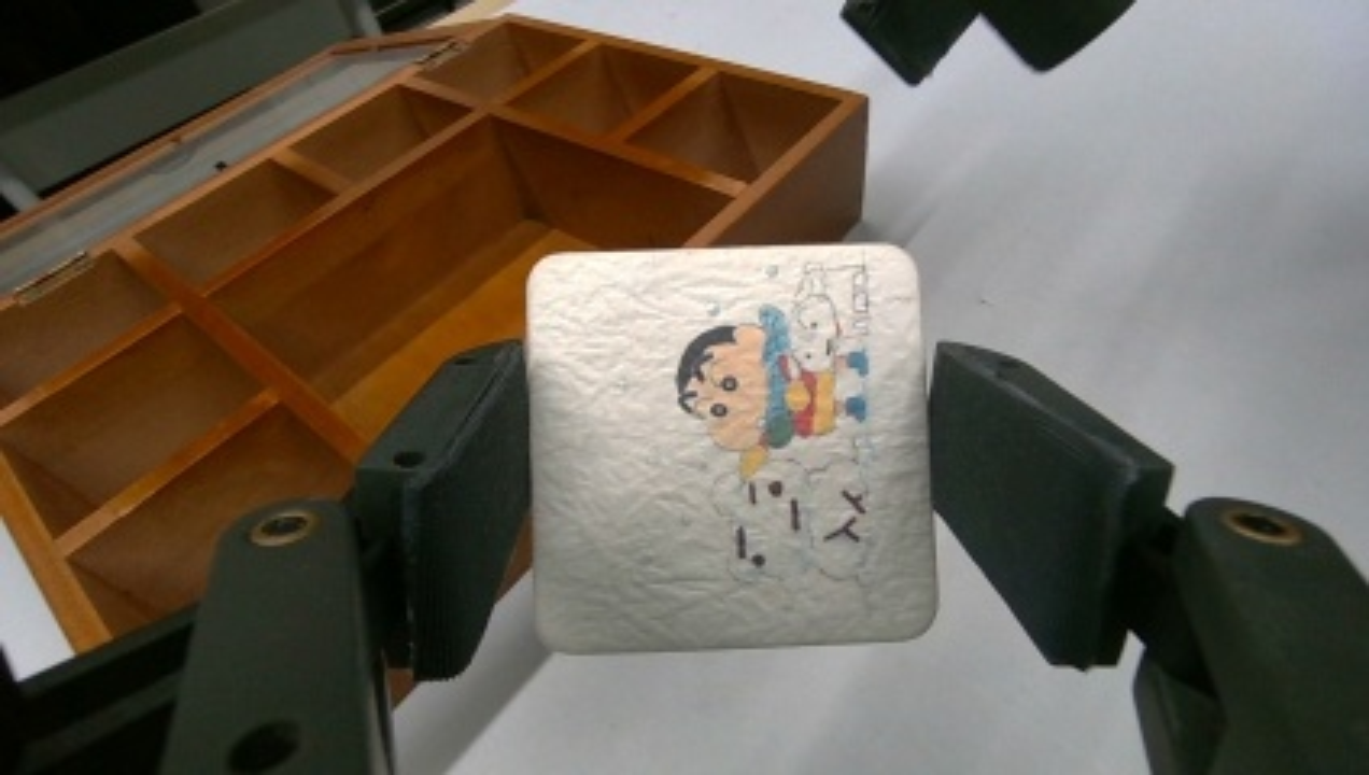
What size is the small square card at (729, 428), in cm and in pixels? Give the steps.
Real size ~ 5.3 cm
Endpoints: (724, 251), (736, 645)
Size in pixels = sqrt((736 - 724)**2 + (645 - 251)**2) = 394 px
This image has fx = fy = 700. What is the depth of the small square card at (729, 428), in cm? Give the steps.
Distance from the camera = focal length * real size / size in pixels = 700 * 5.3 / 394 = 9.4 cm
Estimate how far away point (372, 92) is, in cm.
29.8
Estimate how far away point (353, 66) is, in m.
0.415
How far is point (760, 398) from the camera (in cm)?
9.3
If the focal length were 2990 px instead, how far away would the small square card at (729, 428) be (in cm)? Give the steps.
Distance from the camera = focal length * real size / size in pixels = 2990 * 5.3 / 394 = 40.2 cm
